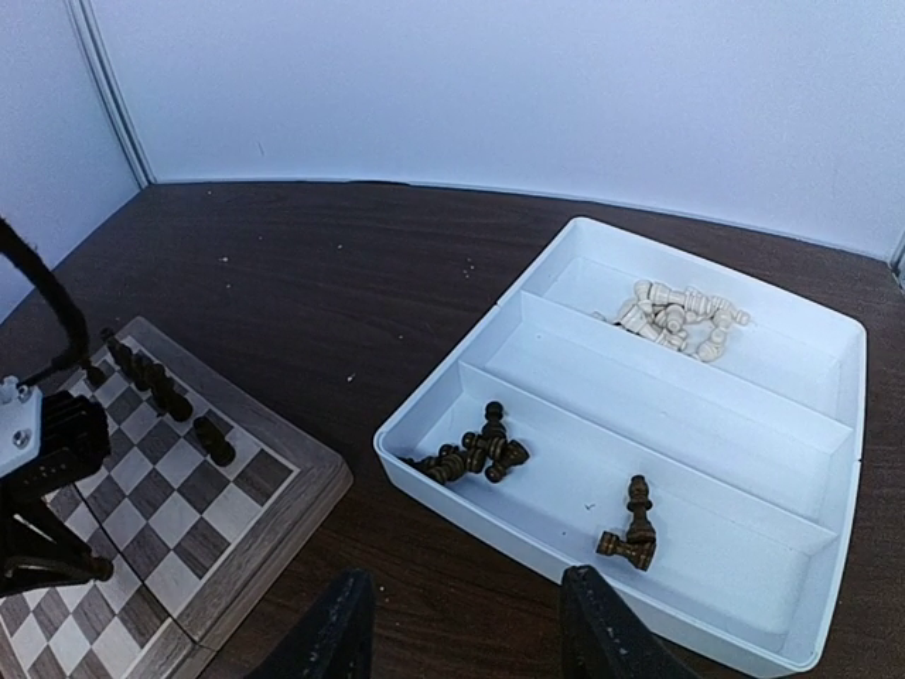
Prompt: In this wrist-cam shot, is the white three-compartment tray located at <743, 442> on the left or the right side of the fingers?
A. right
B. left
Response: A. right

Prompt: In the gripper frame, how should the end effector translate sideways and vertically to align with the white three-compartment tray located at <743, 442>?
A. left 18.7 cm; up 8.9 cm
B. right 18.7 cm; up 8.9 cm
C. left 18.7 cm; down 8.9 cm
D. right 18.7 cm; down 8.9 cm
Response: D. right 18.7 cm; down 8.9 cm

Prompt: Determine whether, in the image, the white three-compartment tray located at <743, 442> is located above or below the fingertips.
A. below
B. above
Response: B. above

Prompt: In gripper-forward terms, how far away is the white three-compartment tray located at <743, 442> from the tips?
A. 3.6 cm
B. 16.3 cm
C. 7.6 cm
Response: B. 16.3 cm

